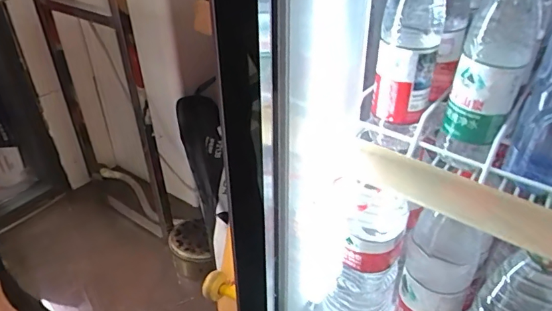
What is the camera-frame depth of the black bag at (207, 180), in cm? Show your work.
Edges: (186, 96), (212, 252)
True span parallel to the image plane ≈ 34.1 cm
Apparent span = √((212 - 186)² + (252 - 96)²) = 158 px
Focal length ≈ 450 px
Distance from the camera = focal length · true span / apparent span = 450 · 34.1 / 158 = 97.1 cm
